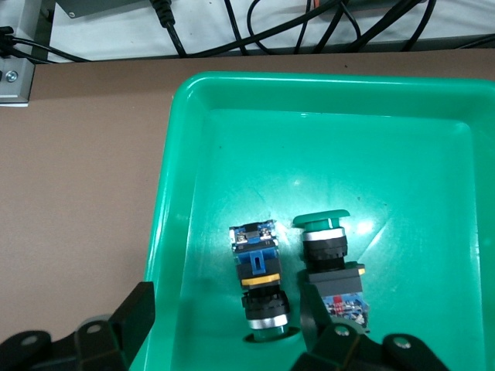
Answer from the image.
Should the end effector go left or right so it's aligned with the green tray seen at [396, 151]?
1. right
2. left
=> 1. right
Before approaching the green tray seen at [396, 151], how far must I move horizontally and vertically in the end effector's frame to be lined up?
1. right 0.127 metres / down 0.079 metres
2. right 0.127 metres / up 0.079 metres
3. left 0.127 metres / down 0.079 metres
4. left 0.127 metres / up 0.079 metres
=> 2. right 0.127 metres / up 0.079 metres
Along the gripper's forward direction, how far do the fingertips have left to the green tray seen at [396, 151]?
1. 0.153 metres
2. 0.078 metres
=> 2. 0.078 metres
